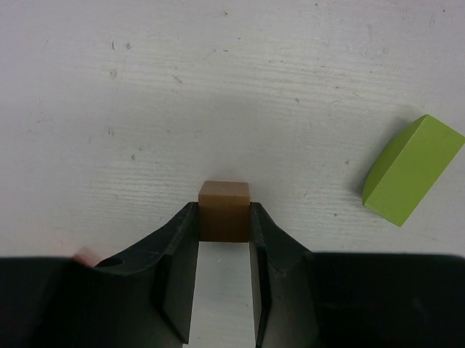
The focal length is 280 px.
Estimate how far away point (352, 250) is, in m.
0.166
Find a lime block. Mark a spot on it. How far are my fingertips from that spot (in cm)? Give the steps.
Where the fingertips would meet: at (221, 222), depth: about 14.8 cm
Lime block: at (410, 170), depth: about 13.9 cm
Forward = object depth - fingertip depth = 13.9 - 14.8 = -0.9 cm
Right of the fingertips: about 9.4 cm
Down from the fingertips: about -2.7 cm
Total distance = sqrt(forward^2 + right^2 + down^2) = sqrt((-0.9)^2 + 9.4^2 + (-2.7)^2) = 9.8 cm
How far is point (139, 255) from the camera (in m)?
0.079
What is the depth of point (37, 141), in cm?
15.6
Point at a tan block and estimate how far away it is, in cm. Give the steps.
Pixel: (224, 206)
Edges: (224, 181), (224, 241)
Span in pixels = 241 - 181 = 60 px
Real span: about 3.2 cm
Distance from the camera = focal length * real span / span in pixels = 280 * 3.2 / 60 = 14.9 cm
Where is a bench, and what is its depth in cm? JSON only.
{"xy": [219, 72], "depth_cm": 14.6}
